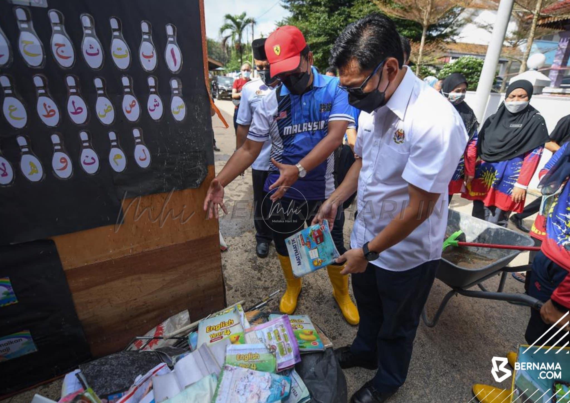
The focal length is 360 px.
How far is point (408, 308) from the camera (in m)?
1.444
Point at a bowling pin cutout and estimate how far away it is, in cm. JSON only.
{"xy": [29, 40], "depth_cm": 122.9}
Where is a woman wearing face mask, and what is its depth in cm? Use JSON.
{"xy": [507, 156], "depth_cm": 275.2}
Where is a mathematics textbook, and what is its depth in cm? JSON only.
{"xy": [311, 249], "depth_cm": 165.3}
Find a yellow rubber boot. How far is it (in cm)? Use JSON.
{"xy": [342, 294], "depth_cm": 214.8}
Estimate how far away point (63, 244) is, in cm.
149.7
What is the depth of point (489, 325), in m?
2.140
